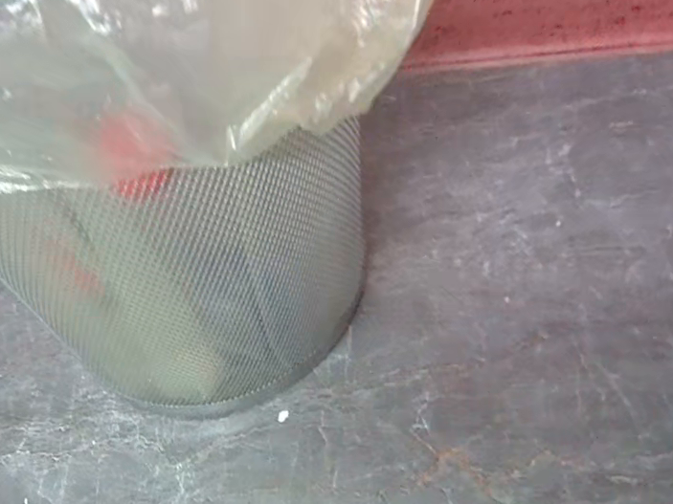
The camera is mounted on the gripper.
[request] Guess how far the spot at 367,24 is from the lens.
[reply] It's 198 mm away.
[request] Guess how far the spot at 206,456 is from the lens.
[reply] It's 371 mm away.
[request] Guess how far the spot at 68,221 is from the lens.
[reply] It's 232 mm away.
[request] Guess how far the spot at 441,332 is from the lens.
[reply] It's 406 mm away.
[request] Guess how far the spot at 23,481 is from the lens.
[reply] It's 372 mm away.
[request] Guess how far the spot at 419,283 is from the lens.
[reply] It's 428 mm away.
